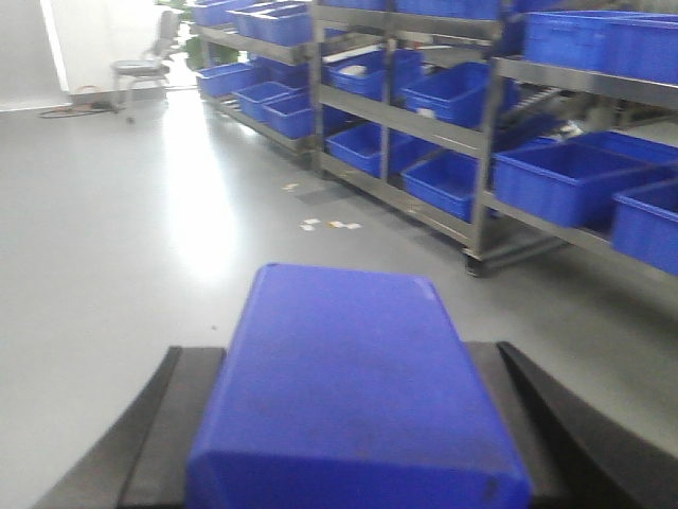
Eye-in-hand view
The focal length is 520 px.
distance the surface at (159,422) to the surface at (112,296) = 7ft
distance the surface at (620,251) to the surface at (567,262) = 2ft
distance the surface at (110,198) to the surface at (565,170) = 7ft
the surface at (112,296) distance from viewpoint = 7ft
the surface at (620,251) depth (from camera) = 5ft
closer to camera (the surface at (110,198) vs the surface at (159,422)) = The surface at (159,422)
